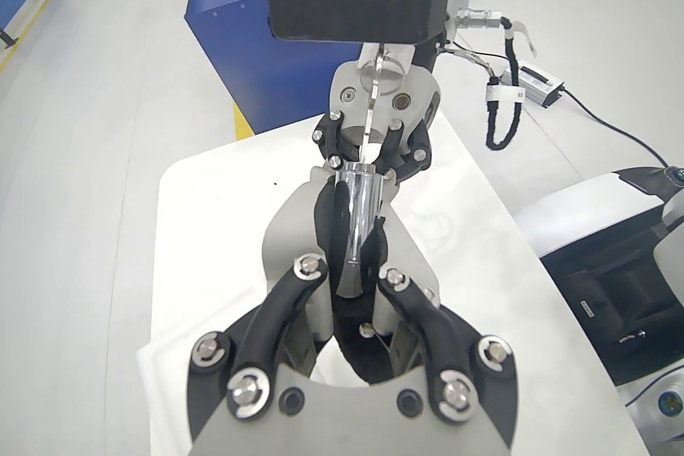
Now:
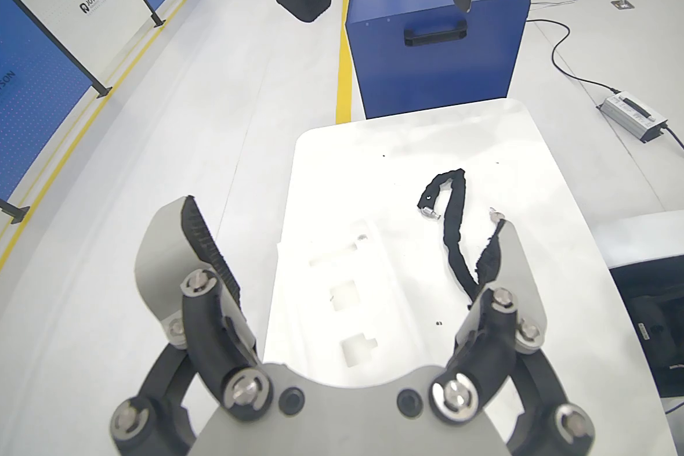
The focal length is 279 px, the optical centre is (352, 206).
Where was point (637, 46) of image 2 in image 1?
[525, 13]
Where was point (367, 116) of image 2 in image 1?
[254, 131]
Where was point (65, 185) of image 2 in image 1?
out of view
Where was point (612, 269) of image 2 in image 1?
[542, 257]
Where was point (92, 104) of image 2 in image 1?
out of view
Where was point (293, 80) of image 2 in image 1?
[178, 88]
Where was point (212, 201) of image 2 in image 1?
[100, 253]
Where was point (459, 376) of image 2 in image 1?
on the gripper
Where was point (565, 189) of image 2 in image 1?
[490, 192]
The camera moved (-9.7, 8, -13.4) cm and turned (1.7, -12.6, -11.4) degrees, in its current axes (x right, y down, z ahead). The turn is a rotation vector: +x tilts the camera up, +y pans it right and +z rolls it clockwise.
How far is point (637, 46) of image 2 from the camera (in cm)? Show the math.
Match in image 1: (525, 13)
Lens distortion: too large to triangulate
Estimated depth ≈ 153.8 cm
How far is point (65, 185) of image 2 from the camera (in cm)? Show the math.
Match in image 1: out of view, so can't triangulate
Estimated depth ≈ 201.1 cm
